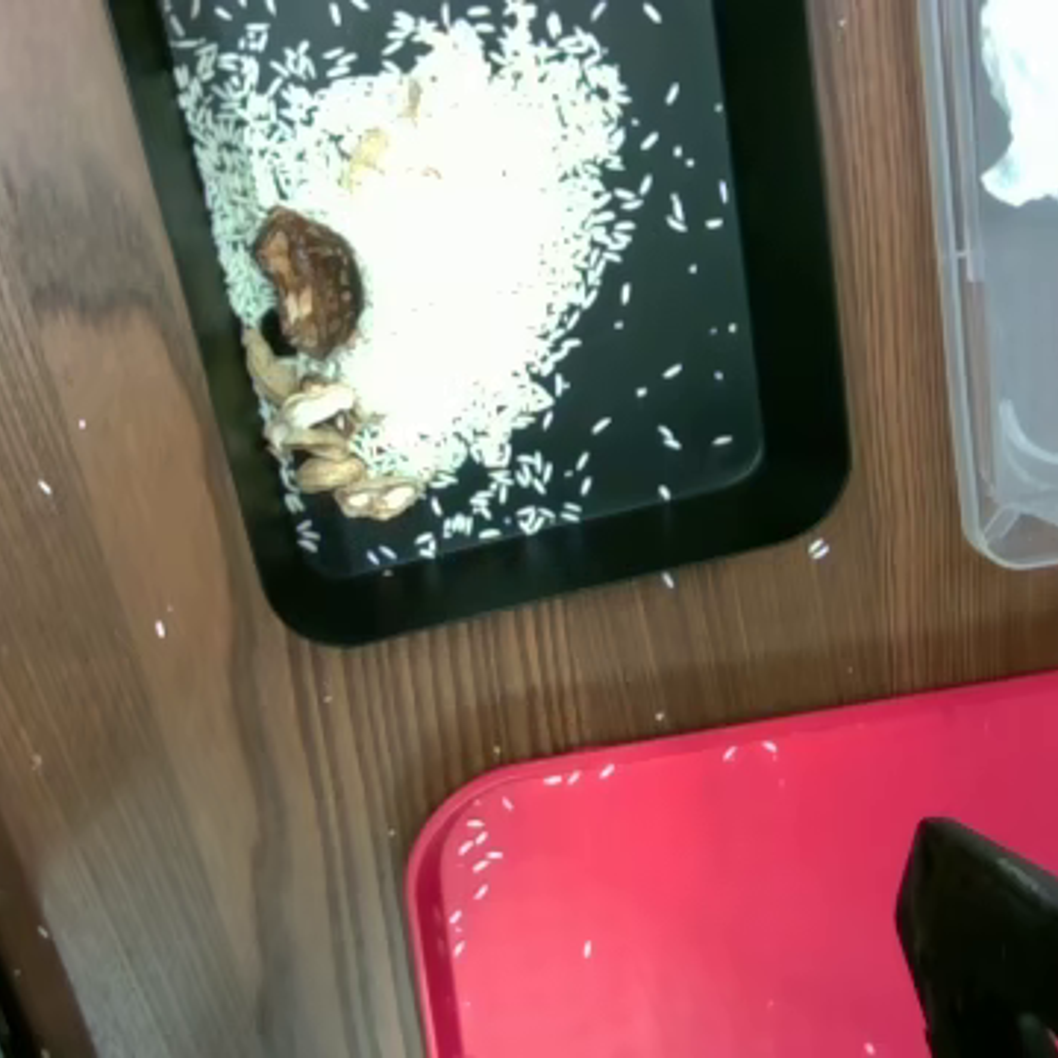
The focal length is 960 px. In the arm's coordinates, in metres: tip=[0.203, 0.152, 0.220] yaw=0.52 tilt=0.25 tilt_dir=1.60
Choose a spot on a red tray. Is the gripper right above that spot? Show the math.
Red tray: at (656, 880)
Where the gripper would land: (361, 471)
Error right in the image ≈ 0.115 m
Error up in the image ≈ -0.167 m
Image right, in the arm's axes = (cos(yaw), sin(yaw)) = (cos(0.52), sin(0.52)) = (0.868, 0.497)
Image up, in the arm's axes = (-sin(yaw), cos(yaw)) = (-0.497, 0.868)
Move = error right * image right + error up * image up = 0.115 * (0.868, 0.497) + (-0.167) * (-0.497, 0.868) = (0.183, -0.088) m
Target = tip + move = (0.203, 0.152) + (0.183, -0.088) = (0.386, 0.064) m
Distance to move = sqrt(0.183^2 + (-0.088)^2) = 0.203 m
Lined up (within 0.02 m)? 0.203 >= 0.02, so no
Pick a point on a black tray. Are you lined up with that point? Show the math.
Black tray: at (348, 603)
Where the gripper would land: (361, 471)
Error right in the image ≈ -0.005 m
Error up in the image ≈ -0.045 m
Image right, in the arm's axes = (cos(yaw), sin(yaw)) = (cos(0.52), sin(0.52)) = (0.868, 0.497)
Image up, in the arm's axes = (-sin(yaw), cos(yaw)) = (-0.497, 0.868)
Move = error right * image right + error up * image up = -0.005 * (0.868, 0.497) + (-0.045) * (-0.497, 0.868) = (0.018, -0.042) m
Target = tip + move = (0.203, 0.152) + (0.018, -0.042) = (0.221, 0.110) m
Distance to move = sqrt(0.018^2 + (-0.042)^2) = 0.046 m
Lined up (within 0.02 m)? 0.046 >= 0.02, so no
